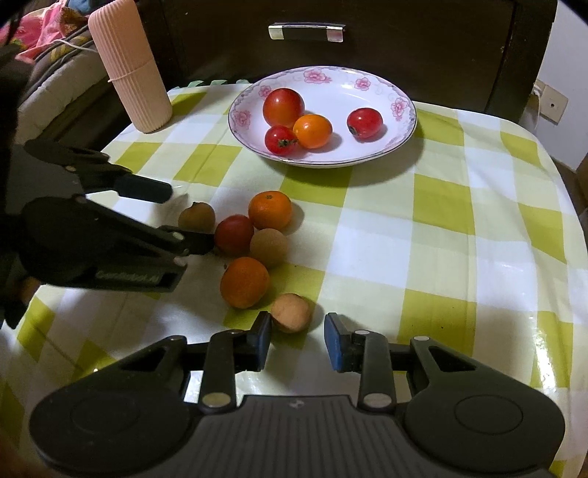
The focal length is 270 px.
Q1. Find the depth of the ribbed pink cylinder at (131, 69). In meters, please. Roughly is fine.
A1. 0.21 m

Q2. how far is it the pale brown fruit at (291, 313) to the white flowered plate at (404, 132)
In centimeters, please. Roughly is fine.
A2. 18 cm

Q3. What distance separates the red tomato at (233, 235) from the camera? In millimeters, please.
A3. 190 mm

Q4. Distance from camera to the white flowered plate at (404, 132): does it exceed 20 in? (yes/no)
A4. no

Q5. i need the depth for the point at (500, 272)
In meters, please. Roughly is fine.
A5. 0.17 m

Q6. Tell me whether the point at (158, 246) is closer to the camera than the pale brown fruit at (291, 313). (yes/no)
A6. yes

